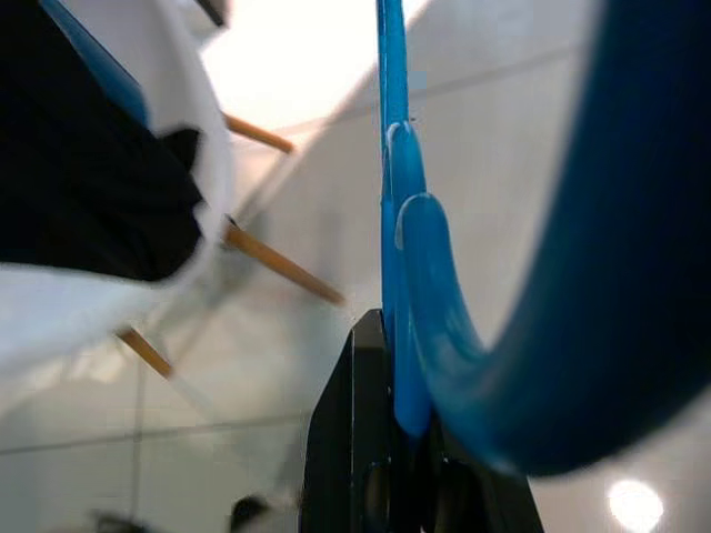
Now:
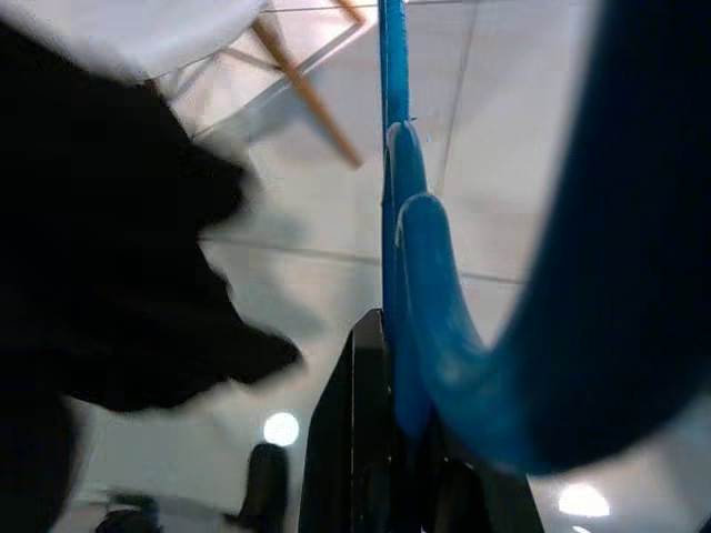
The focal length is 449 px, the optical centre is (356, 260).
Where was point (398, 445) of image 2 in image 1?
on the gripper
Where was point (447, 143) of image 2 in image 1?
hidden
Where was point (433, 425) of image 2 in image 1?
on the gripper
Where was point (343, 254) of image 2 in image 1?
hidden
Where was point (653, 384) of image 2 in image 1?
on the gripper
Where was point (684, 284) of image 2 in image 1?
on the gripper
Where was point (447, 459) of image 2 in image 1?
on the gripper
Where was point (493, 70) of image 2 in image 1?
[445, 170]
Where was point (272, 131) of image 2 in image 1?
[233, 287]
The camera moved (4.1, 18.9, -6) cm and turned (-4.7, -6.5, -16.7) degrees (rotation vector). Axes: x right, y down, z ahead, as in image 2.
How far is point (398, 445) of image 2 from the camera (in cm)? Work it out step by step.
Same point in image 1: it moves with the camera, so can't triangulate
Estimated depth ≈ 6.6 cm
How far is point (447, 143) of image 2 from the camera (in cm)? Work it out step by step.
Same point in image 1: hidden, so can't triangulate
Estimated depth ≈ 78.5 cm
